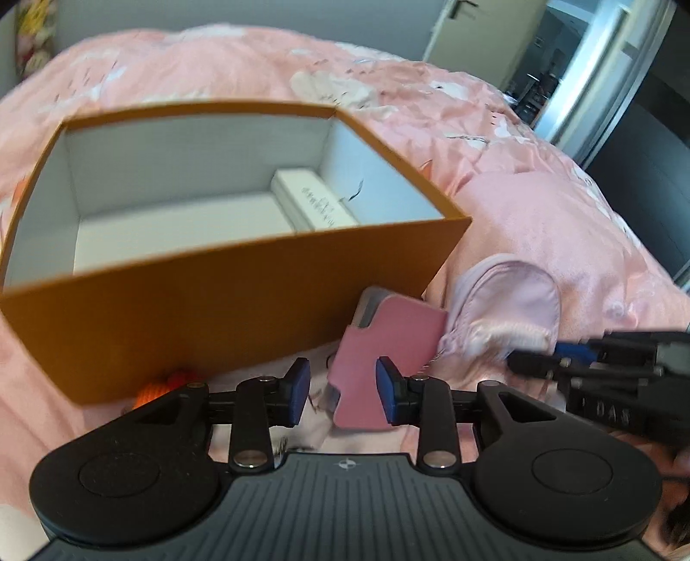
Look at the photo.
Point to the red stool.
There isn't a red stool in this view.
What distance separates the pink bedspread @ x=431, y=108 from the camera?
67.7 centimetres, roughly.
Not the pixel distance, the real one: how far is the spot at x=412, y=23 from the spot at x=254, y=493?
Around 223.3 centimetres.
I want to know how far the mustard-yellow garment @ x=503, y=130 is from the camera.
I can't answer that: there isn't a mustard-yellow garment in the photo.
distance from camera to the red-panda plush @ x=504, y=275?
I can't answer that: there isn't a red-panda plush in the photo.
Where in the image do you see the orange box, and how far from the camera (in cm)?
x=242, y=302, 16.2 centimetres
